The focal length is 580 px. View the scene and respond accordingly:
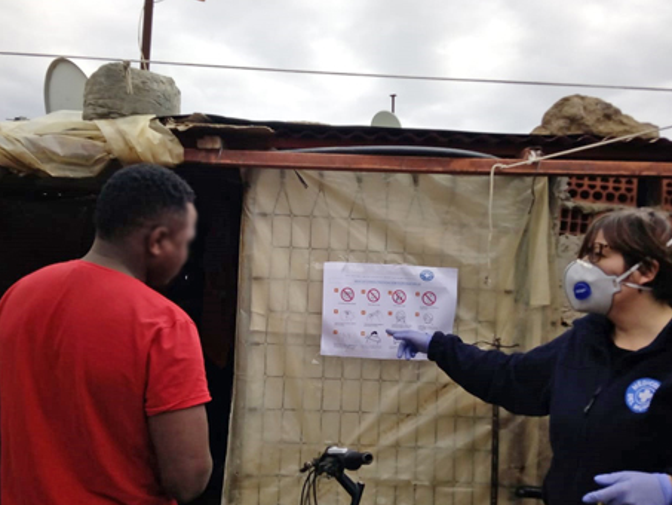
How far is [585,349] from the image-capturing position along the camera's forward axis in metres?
2.22

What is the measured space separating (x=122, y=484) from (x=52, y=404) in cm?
31

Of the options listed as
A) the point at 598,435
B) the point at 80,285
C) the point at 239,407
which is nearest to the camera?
the point at 80,285

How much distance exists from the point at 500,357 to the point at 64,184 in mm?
3090

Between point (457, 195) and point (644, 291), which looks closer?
point (644, 291)

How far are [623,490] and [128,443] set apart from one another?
1.52 metres

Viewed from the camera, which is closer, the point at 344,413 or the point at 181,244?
the point at 181,244

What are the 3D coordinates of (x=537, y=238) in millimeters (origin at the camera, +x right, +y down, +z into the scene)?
(1198, -82, 3468)

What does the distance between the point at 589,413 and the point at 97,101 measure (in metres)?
3.63

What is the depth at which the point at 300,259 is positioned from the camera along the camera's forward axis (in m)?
3.46

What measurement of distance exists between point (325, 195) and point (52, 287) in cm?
203

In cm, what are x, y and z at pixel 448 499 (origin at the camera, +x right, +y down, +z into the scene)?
(67, 146, 338)

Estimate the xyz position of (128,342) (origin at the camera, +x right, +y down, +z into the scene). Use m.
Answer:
(-0.59, 0.25, 1.60)

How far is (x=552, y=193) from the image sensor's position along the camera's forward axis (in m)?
3.53

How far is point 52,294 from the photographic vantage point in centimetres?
166

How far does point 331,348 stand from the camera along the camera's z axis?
3396mm

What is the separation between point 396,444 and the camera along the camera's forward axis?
11.1 feet

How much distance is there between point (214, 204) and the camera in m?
4.94

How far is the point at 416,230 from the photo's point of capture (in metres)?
3.49

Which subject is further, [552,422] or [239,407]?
[239,407]

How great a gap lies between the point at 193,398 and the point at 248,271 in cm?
184

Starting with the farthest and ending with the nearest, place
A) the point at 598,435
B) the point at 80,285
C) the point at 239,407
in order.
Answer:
the point at 239,407, the point at 598,435, the point at 80,285

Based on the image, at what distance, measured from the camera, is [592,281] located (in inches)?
86.1
